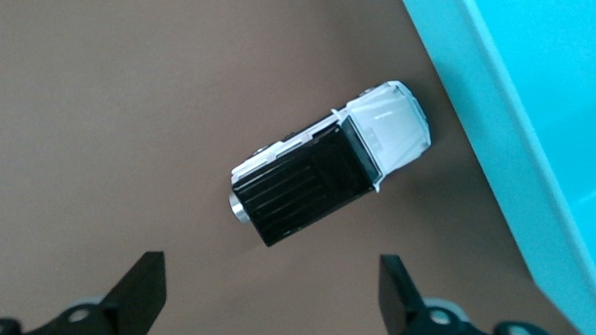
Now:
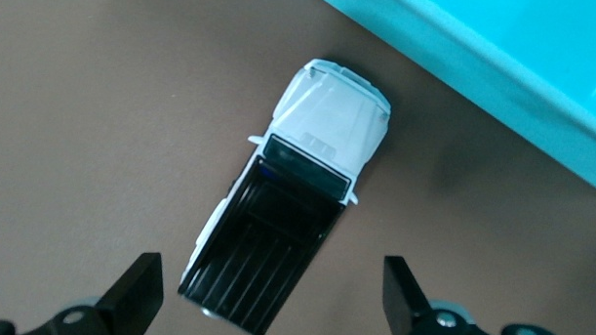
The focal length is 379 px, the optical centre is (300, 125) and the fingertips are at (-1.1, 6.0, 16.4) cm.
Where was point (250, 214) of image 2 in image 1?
[312, 160]
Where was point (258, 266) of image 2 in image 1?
[297, 196]
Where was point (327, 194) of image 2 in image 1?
[366, 174]
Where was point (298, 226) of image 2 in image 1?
[338, 184]
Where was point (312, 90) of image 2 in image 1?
[389, 101]
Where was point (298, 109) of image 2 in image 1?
[373, 109]
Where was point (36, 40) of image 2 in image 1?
out of view
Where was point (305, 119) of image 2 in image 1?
[375, 118]
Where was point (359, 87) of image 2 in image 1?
[419, 116]
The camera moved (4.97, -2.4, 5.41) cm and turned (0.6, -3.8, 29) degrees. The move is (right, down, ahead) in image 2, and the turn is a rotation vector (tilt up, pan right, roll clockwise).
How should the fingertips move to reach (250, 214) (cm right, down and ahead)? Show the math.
Same point in image 1: (312, 160)
Lens distortion: small
Without the rotation = (312, 160) rotated by (-0.6, 3.8, -29) degrees = (353, 148)
Parallax in x = 353 − 250 = 103 px
Pixels from centre = 353 − 300 = 53 px
Depth = (focal length × move right − pixels from centre × move ahead) / parallax = (379 × 4.97 − 53 × 5.41) / 103 = (1883.63 − 286.73) / 103 = 1596.9 / 103 = 15.5 cm
Right of the camera = (x − centre x) × depth / focal length = (250 − 300) × 15.5 / 379 = -2.0 cm
Down from the camera = (y − centre y) × depth / focal length = (214 − 125) × 15.5 / 379 = 3.6 cm
From the fingertips = (right, down, depth) − fingertips = (-2.0, 3.6, 15.5) − (-1.1, 6.0, 16.4) = (-0.9, -2.4, -0.9) cm
Between the fingers? no
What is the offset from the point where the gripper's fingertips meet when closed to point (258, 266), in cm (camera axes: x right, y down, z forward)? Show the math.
Same point in image 1: (297, 196)
Lens distortion: small
Without the rotation = (297, 196) rotated by (-0.6, 3.8, -29) degrees = (357, 187)
Parallax in x = 357 − 258 = 99 px
Pixels from centre = 357 − 300 = 57 px
Depth = (focal length × move right − pixels from centre × move ahead) / parallax = (379 × 4.97 − 57 × 5.41) / 99 = (1883.63 − 308.37) / 99 = 1575.26 / 99 = 15.9 cm
Right of the camera = (x − centre x) × depth / focal length = (258 − 300) × 15.9 / 379 = -1.8 cm
Down from the camera = (y − centre y) × depth / focal length = (266 − 125) × 15.9 / 379 = 5.9 cm
From the fingertips = (right, down, depth) − fingertips = (-1.8, 5.9, 15.9) − (-1.1, 6.0, 16.4) = (-0.7, -0.1, -0.5) cm
Between the fingers? yes
